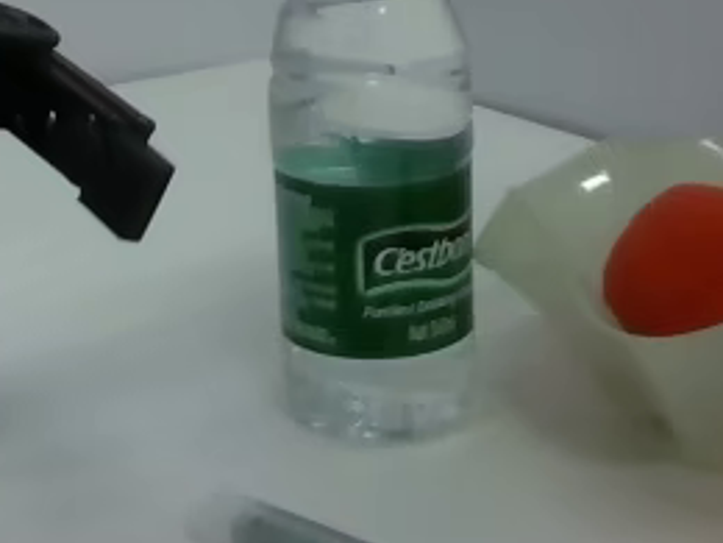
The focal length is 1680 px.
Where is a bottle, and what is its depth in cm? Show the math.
Location: (371, 104)
Edges: (273, 136), (471, 136)
Apparent size = 471 - 273 = 198 px
Actual size ≈ 5.7 cm
Distance from the camera = focal length * actual size / apparent size = 1680 * 5.7 / 198 = 48.4 cm
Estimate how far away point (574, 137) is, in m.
0.814
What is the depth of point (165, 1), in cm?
99.7
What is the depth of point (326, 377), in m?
0.497
